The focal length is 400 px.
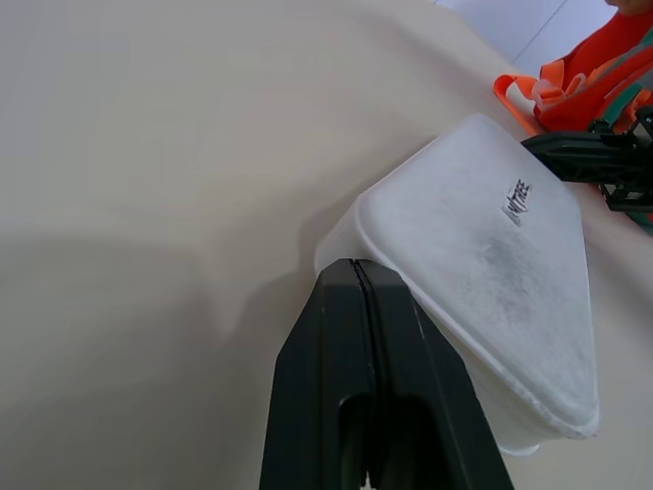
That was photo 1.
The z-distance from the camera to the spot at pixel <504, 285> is 11 cm.
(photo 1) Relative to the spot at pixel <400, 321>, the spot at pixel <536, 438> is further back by 3 cm.
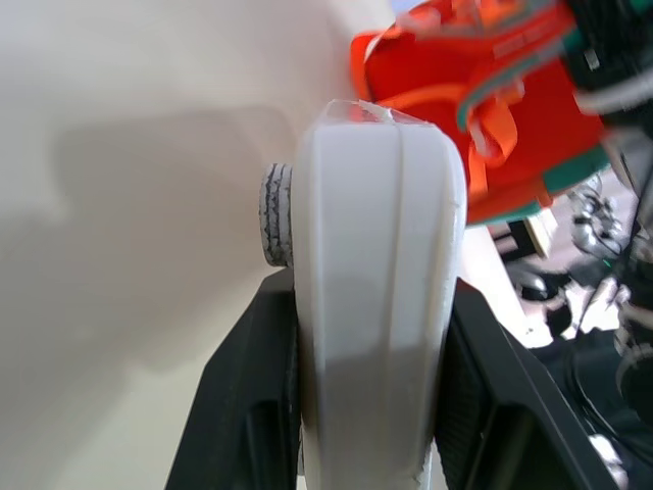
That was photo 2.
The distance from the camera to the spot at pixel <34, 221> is 10 cm.
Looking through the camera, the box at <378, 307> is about 6 cm away.
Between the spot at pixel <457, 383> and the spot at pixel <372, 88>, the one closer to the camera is the spot at pixel <457, 383>.
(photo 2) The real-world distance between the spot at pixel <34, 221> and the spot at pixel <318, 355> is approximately 8 cm.
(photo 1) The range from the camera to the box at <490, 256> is 12 cm.
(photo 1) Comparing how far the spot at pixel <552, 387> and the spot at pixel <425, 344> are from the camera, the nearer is the spot at pixel <425, 344>.
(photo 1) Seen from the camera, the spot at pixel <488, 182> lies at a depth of 16 cm.
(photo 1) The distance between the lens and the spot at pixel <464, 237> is 12 cm.
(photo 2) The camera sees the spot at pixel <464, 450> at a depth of 6 cm.
